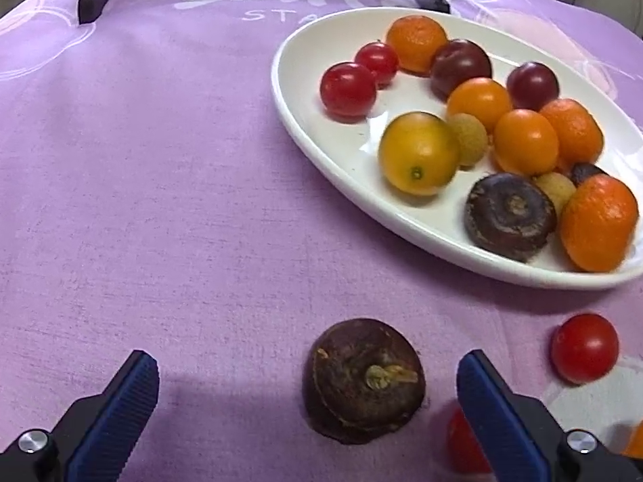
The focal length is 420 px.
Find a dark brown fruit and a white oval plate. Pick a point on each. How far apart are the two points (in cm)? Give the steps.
Dark brown fruit: pixel (363, 385), depth: about 12.5 cm
White oval plate: pixel (408, 220), depth: about 14.4 cm
Gap across the image: about 5.6 cm
Depth gap = 14.4 - 12.5 = 1.9 cm
Straight-line distance = sqrt(gap across the image^2 + depth gap^2) = sqrt(5.6^2 + 1.9^2) = 5.9 cm
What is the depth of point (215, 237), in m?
0.173
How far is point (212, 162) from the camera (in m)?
0.200
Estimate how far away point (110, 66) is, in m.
0.247
